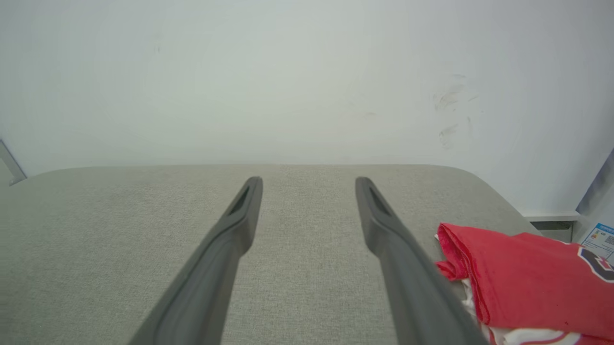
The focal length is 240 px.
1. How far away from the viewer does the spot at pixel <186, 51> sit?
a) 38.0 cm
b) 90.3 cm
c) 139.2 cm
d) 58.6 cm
d) 58.6 cm
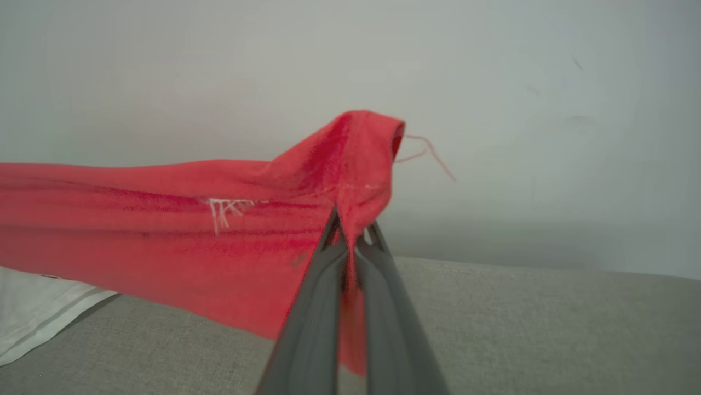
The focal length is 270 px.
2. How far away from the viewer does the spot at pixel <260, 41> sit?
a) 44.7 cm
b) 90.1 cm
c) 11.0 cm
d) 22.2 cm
d) 22.2 cm
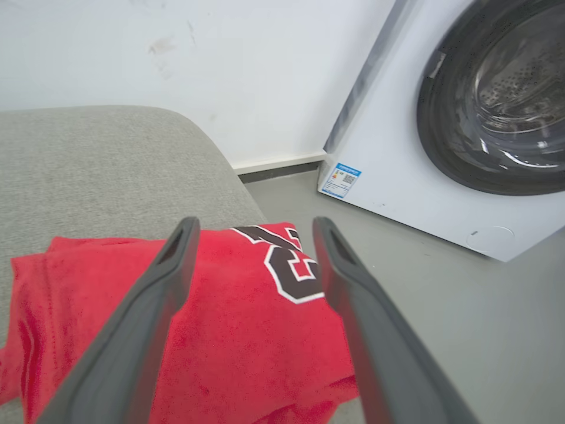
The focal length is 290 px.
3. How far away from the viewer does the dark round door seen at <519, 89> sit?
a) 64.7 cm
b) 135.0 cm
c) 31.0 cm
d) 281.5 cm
a) 64.7 cm
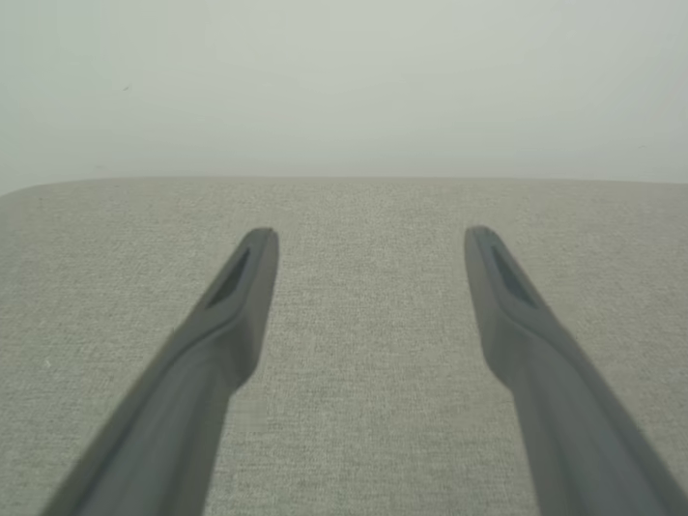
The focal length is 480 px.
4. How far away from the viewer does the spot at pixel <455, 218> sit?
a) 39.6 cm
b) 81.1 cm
a) 39.6 cm
